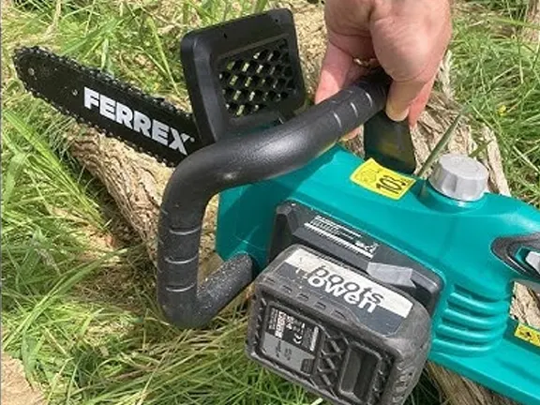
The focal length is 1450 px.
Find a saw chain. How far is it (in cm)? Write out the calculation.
Location: (109, 105)
Edge pixels: (13, 58), (199, 148)
Size in pixels = sqrt((199 - 13)**2 + (148 - 58)**2) = 207 px
Actual size ~ 18.1 cm
Depth = focal length * actual size / size in pixels = 1450 * 18.1 / 207 = 126.8 cm
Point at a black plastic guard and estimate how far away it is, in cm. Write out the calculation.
Location: (243, 74)
Edge pixels: (196, 124), (292, 19)
Size in pixels = sqrt((292 - 196)**2 + (124 - 19)**2) = 142 px
Actual size ~ 11.3 cm
Depth = focal length * actual size / size in pixels = 1450 * 11.3 / 142 = 115.4 cm
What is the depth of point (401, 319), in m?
1.08
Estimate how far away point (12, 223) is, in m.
1.55
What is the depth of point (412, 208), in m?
1.13
